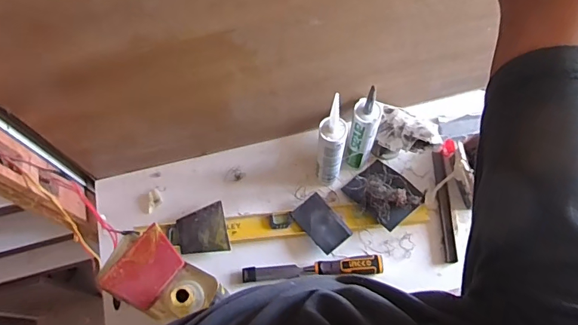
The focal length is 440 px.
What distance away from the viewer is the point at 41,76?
2.065ft

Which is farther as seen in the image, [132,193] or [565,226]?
[132,193]

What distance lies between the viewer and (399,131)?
869 mm

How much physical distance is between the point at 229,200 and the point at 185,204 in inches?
3.66

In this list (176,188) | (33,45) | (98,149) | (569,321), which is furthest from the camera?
(176,188)

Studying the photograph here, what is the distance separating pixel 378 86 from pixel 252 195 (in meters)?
0.362

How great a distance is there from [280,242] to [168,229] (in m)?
0.226

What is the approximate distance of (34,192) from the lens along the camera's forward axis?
0.750m

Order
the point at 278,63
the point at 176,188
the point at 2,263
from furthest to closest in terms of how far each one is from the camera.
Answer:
the point at 2,263, the point at 176,188, the point at 278,63

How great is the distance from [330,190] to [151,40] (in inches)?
19.15

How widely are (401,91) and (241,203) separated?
0.415m

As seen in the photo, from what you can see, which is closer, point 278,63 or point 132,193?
point 278,63

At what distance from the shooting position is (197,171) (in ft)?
3.181

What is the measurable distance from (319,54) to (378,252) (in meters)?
0.406

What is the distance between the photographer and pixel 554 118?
21.6 cm

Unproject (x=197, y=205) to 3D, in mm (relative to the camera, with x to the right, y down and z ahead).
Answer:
(-191, 90, 927)

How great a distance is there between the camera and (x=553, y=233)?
0.692ft

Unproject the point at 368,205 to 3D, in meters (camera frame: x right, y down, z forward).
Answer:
(0.157, 0.084, 0.873)

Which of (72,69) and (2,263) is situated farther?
(2,263)

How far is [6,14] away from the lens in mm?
526

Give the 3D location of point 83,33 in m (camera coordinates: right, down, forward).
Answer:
(-0.267, -0.167, 0.574)

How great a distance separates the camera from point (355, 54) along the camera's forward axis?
30.02 inches

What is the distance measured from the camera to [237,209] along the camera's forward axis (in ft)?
3.014
